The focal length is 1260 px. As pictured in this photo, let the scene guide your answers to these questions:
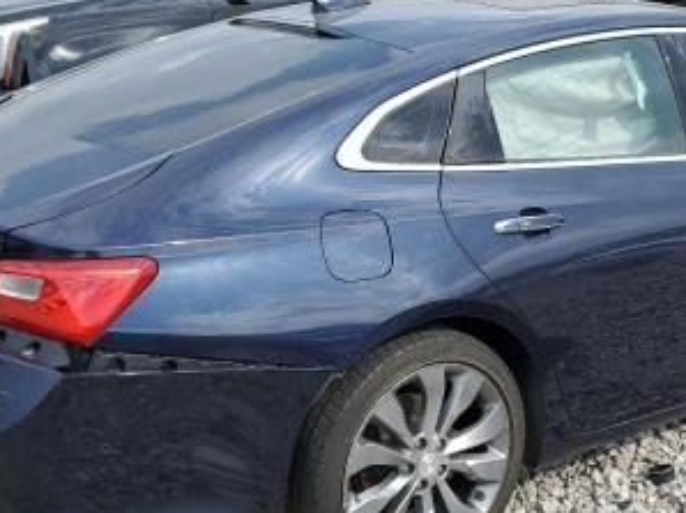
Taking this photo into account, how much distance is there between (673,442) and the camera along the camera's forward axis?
4.43 metres

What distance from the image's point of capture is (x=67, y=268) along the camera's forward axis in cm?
300

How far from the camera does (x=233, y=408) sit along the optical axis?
311cm

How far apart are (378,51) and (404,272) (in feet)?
2.73

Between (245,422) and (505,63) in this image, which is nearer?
(245,422)

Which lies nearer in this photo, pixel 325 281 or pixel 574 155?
pixel 325 281

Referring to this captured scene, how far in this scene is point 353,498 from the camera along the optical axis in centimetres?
336

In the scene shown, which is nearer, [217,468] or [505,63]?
[217,468]

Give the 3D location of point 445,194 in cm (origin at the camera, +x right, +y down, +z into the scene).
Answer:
(28, -17, 345)

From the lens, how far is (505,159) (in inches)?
143

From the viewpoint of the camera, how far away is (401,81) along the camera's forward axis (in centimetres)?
356

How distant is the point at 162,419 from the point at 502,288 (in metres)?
1.02

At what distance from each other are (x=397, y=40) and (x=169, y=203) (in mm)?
1073

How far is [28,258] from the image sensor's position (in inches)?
119

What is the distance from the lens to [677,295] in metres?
3.91

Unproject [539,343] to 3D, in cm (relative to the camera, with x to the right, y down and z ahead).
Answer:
(57, 25, 361)

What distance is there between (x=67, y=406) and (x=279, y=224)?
0.68 m

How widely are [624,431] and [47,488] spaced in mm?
1842

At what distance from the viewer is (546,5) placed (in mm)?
4277

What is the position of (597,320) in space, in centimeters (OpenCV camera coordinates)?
(76, 19, 372)

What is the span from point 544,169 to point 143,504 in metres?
1.50
